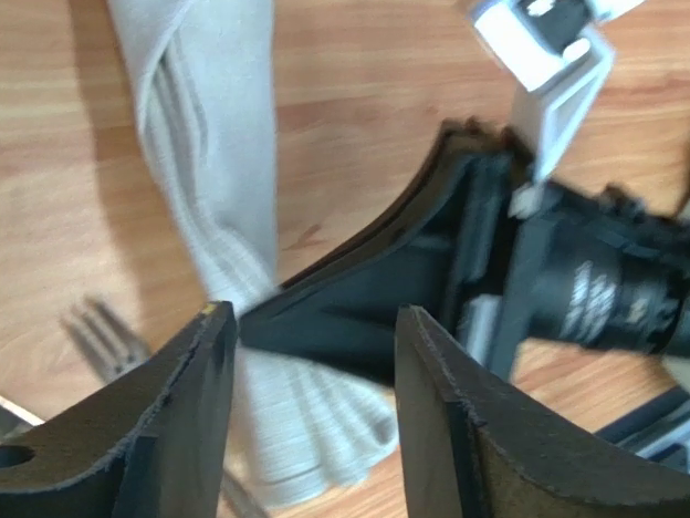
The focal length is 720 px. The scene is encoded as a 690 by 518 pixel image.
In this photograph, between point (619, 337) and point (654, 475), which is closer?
point (654, 475)

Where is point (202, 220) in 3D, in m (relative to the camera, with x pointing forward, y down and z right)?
(0.303, -0.016, -0.061)

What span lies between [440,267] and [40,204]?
168mm

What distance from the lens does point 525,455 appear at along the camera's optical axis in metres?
0.077

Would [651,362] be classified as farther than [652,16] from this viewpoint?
Yes

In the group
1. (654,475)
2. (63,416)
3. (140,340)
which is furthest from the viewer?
(140,340)

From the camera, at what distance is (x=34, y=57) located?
0.940ft

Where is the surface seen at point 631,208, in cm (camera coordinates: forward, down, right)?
(27.3, -1.9, 10.8)

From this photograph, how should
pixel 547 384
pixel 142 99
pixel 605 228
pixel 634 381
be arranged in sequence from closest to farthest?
pixel 605 228 < pixel 142 99 < pixel 547 384 < pixel 634 381

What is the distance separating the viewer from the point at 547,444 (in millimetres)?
82

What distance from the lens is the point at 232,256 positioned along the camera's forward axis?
30.6 cm

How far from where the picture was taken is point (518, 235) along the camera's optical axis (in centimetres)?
24.6

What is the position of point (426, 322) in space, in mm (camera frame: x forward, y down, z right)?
(133, 11, 15)

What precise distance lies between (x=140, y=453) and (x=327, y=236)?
1.036 feet

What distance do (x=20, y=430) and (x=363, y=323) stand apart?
0.153 m

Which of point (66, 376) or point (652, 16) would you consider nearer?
point (66, 376)

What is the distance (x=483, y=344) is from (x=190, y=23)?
0.569 ft

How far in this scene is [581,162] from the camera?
514 mm

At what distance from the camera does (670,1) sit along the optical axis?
1.825 ft

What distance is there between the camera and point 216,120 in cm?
30.7

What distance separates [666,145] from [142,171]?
0.434m

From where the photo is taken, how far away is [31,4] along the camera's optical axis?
28.3cm

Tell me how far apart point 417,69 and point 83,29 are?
0.629 ft
